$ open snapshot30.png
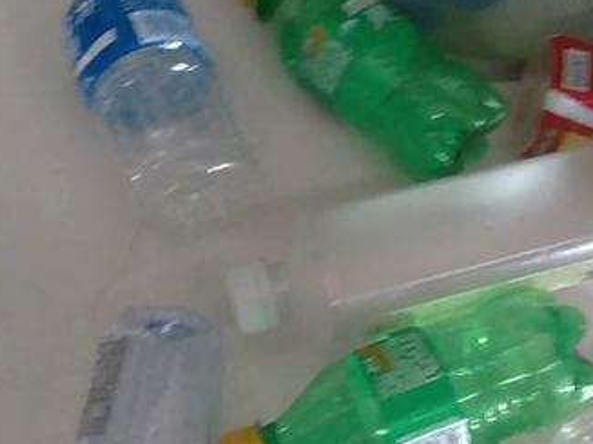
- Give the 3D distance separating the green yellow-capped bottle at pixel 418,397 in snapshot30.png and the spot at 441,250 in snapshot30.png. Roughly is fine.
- That's roughly 0.07 meters.
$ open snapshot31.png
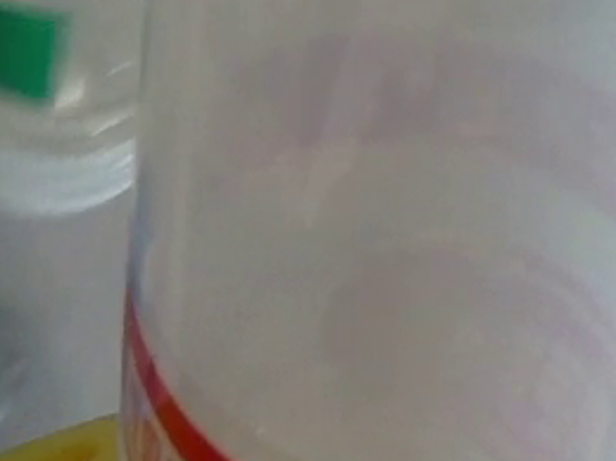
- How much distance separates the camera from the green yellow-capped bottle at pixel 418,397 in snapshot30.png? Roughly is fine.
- Around 0.27 meters.
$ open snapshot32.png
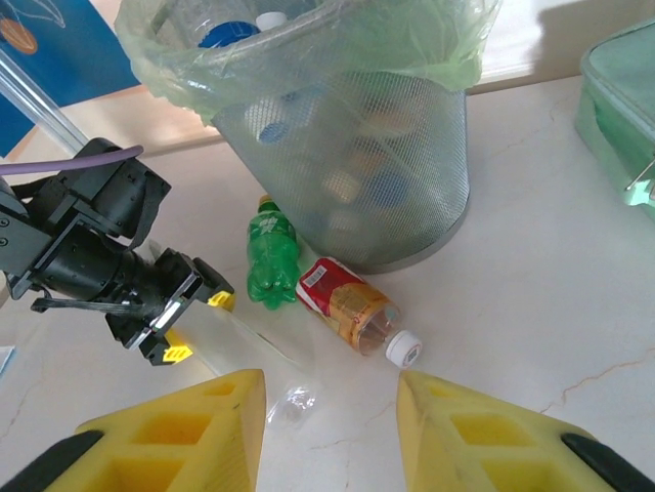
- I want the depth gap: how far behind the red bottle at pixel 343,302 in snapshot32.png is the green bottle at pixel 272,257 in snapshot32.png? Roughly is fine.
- My estimate is 0.08 meters.
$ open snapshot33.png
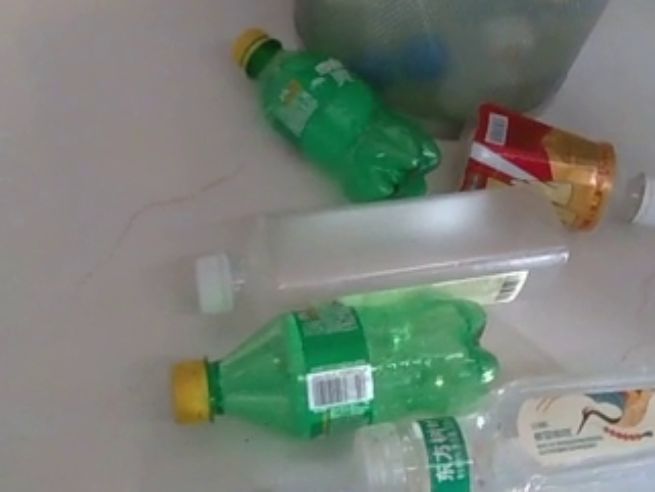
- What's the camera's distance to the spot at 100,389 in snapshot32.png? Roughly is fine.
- It's roughly 0.49 meters from the lens.
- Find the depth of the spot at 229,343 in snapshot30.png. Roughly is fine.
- 0.34 meters, roughly.
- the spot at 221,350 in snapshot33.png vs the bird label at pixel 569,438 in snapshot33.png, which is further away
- I'd go with the spot at 221,350 in snapshot33.png.
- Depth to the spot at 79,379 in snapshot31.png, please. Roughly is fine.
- Its depth is about 0.25 meters.
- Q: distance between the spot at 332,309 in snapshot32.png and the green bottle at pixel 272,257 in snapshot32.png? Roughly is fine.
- About 0.11 meters.
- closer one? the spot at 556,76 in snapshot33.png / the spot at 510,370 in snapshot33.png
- The spot at 510,370 in snapshot33.png is closer.
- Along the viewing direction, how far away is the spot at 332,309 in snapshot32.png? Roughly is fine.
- Approximately 0.37 meters.
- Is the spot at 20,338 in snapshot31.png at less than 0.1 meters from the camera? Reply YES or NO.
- NO.
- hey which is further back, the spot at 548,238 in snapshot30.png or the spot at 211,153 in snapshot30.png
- The spot at 211,153 in snapshot30.png is further.
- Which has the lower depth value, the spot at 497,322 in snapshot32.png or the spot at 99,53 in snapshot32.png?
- The spot at 497,322 in snapshot32.png is closer to the camera.
